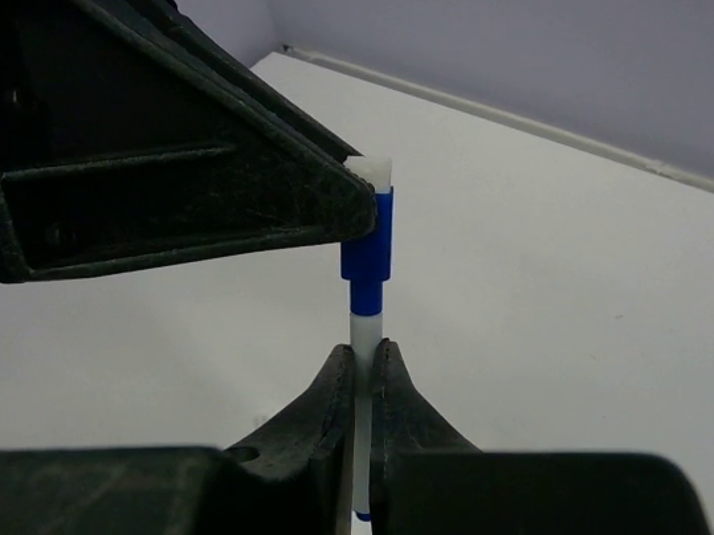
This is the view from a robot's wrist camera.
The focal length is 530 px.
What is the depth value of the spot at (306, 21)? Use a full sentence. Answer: The estimated depth of the spot at (306, 21) from the camera is 82.8 cm.
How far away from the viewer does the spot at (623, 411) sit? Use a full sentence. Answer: The spot at (623, 411) appears at a camera distance of 40.9 cm.
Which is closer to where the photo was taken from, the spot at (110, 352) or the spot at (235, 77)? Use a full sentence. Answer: The spot at (110, 352) and the spot at (235, 77) differ in depth, and the closer of them is the spot at (235, 77).
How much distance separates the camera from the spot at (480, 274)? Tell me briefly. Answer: The spot at (480, 274) is at a depth of 52.1 cm.
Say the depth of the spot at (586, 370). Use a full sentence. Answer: The spot at (586, 370) lies at roughly 43.7 cm from the camera.
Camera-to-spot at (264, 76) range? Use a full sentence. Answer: Relative to the camera, the spot at (264, 76) sits at a depth of 82.5 cm.
